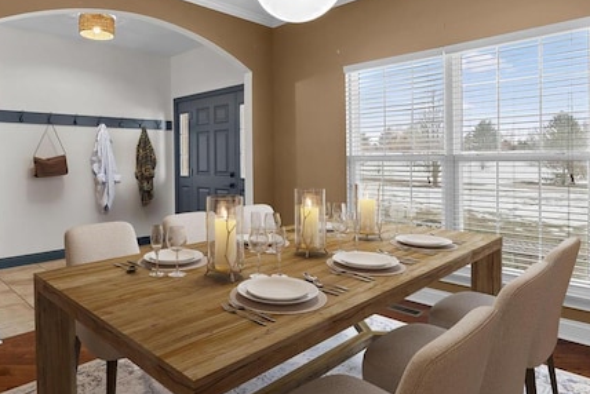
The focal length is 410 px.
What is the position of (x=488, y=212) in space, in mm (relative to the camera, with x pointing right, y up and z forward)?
(1393, -101, 3273)

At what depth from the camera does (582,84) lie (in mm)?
2825

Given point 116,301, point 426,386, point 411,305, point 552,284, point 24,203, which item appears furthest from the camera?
point 24,203

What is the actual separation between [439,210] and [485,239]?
3.99ft

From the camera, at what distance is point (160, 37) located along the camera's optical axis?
461 centimetres

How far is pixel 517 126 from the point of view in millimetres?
3072

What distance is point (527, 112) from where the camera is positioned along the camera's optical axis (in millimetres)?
3025

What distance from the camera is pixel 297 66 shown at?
4132 mm

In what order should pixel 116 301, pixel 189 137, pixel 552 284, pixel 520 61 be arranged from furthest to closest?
pixel 189 137
pixel 520 61
pixel 552 284
pixel 116 301

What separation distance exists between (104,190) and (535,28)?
4512 millimetres

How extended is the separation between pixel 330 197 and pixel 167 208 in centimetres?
274

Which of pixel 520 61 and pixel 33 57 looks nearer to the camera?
pixel 520 61

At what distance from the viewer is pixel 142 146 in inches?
207

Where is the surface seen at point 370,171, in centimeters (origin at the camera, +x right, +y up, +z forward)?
(65, 24, 380)

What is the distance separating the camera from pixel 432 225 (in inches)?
139

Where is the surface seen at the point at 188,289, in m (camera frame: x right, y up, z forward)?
(-0.36, -0.31, 1.37)

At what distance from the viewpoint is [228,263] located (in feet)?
4.87

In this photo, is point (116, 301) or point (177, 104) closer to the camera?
point (116, 301)

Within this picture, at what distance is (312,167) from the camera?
4.11 m

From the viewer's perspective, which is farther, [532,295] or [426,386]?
[532,295]

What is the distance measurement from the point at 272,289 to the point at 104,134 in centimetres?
427

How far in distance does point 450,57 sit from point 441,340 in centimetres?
294

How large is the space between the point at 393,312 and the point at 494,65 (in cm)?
194
